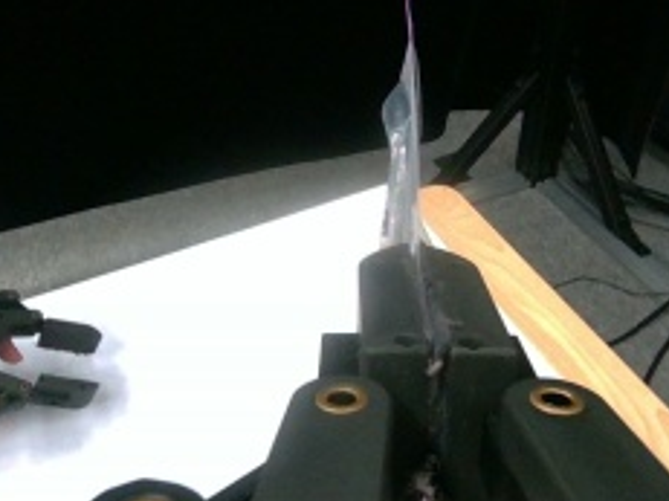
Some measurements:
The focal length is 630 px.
Point (288, 134) is how far from the camera (metres)? Just the number.
1.46
Does point (667, 279) or point (380, 299) sit farther from the camera?
point (667, 279)
At what distance from the camera does point (181, 201) appear (metres)? Just the number.
1.65
What depth does the camera see point (125, 247) at (metres)? Just the number.
1.53
How distant is point (380, 299) from point (288, 134) (metres)? Just the number.
1.40
Please compare point (4, 85) and point (658, 285) and say which is nearer to the camera.
point (4, 85)
How far does point (667, 279) sit from point (125, 247) (metres)? Just the number.
1.25
